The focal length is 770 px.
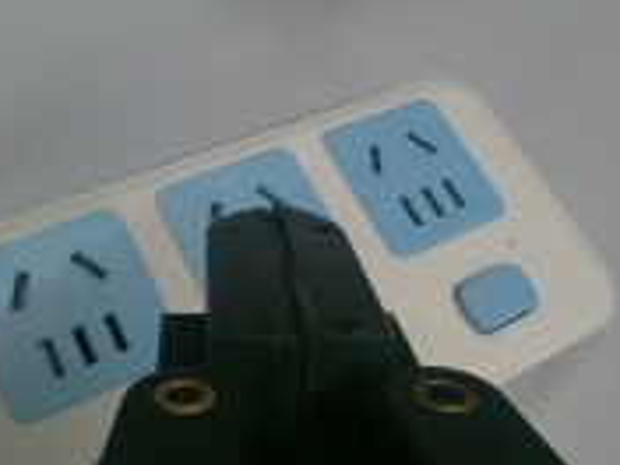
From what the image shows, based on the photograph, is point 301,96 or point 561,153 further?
point 561,153

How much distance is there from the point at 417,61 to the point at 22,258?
0.476 ft

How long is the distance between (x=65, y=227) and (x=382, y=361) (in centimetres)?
8.6

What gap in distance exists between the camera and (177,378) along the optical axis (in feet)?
0.239

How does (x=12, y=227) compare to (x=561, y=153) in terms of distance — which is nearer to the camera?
(x=12, y=227)

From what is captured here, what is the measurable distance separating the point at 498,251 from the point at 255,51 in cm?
9.2

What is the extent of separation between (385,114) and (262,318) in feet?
0.369

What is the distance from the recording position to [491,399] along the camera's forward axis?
0.074 meters

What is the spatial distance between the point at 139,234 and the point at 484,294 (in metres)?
0.075

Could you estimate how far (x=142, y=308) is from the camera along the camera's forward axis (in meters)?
0.143

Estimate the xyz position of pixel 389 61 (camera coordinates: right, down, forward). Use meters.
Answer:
(0.023, -0.052, 0.237)

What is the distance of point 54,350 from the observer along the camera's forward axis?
0.440ft

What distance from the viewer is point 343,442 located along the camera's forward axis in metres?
0.080

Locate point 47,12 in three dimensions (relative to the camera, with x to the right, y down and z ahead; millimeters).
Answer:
(-73, -62, 205)

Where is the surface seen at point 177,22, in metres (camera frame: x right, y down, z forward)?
(-0.039, -0.061, 0.218)

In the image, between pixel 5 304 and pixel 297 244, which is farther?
pixel 5 304

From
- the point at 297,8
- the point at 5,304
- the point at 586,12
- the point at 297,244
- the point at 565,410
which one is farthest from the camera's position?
the point at 586,12

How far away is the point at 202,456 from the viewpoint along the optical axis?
63 mm

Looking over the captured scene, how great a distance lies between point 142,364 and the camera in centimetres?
13.8

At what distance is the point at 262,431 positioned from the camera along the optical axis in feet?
0.259

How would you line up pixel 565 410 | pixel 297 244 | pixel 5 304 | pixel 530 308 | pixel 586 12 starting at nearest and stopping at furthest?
pixel 297 244 < pixel 5 304 < pixel 530 308 < pixel 565 410 < pixel 586 12

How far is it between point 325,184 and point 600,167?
0.365 feet

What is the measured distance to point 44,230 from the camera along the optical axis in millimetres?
143
